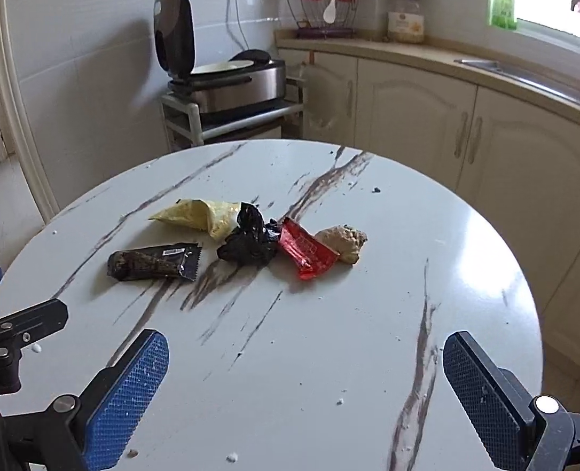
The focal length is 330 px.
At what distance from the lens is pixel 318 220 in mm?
307

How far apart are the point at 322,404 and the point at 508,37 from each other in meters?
1.344

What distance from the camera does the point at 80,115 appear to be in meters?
0.813

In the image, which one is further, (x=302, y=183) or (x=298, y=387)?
(x=302, y=183)

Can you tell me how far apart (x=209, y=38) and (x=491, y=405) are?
1.183 m

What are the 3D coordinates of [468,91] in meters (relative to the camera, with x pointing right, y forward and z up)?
(0.437, 0.670, 0.360)

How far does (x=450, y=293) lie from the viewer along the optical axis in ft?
0.741

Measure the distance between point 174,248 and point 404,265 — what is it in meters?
0.194

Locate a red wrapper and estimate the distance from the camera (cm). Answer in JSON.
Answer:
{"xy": [307, 249], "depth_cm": 26.3}

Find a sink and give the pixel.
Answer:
[510,70]

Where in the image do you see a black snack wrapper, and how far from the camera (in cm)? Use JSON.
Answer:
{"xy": [155, 263], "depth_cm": 25.2}

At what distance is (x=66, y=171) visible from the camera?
2.816ft

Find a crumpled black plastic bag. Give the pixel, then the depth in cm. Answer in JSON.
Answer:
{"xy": [251, 242], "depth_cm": 25.1}

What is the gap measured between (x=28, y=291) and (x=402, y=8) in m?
1.423

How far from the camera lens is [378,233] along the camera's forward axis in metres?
0.288

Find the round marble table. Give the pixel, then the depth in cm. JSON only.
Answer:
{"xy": [307, 431], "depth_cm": 15.6}

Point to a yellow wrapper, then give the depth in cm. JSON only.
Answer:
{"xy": [197, 216], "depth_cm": 29.2}

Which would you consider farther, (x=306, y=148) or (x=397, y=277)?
(x=306, y=148)

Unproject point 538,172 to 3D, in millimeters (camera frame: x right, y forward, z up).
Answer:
(591, 612, 153)

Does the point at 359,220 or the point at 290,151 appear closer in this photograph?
the point at 359,220

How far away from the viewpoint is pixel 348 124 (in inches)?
40.63

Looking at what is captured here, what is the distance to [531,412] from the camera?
57mm

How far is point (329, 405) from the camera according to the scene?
0.552 feet
